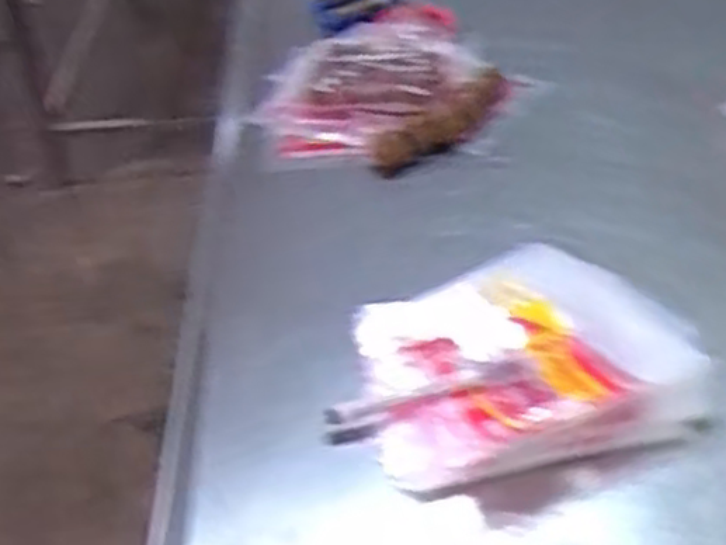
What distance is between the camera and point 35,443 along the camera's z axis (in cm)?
184.3

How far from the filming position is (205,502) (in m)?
0.70

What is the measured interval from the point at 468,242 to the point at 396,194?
0.09m

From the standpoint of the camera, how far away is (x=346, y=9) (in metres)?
1.19

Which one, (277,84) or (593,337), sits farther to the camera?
(277,84)

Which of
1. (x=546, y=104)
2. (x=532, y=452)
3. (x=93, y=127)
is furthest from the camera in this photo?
(x=93, y=127)

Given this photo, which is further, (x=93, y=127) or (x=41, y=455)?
(x=93, y=127)

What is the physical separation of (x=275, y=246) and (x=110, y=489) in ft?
3.46

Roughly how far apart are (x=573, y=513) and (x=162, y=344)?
151.9cm

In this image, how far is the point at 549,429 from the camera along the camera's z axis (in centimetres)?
62.4

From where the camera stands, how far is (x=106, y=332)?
2.09 m

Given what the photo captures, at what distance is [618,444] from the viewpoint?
638mm

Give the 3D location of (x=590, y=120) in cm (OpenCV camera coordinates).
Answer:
(22.0, -14.8, 97.8)

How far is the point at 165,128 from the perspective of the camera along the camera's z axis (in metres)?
2.32

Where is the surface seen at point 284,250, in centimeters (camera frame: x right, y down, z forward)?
(-6.7, -1.9, 87.1)

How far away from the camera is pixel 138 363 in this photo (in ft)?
6.55

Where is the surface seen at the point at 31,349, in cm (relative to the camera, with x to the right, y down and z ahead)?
(-66.9, 15.4, 206.5)

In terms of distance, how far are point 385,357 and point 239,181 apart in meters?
0.30

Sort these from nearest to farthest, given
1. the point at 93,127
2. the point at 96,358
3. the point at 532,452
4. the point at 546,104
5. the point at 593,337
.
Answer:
the point at 532,452, the point at 593,337, the point at 546,104, the point at 96,358, the point at 93,127

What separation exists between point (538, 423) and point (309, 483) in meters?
0.16

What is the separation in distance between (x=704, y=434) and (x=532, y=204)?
28.1 cm

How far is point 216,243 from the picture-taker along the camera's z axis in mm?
894
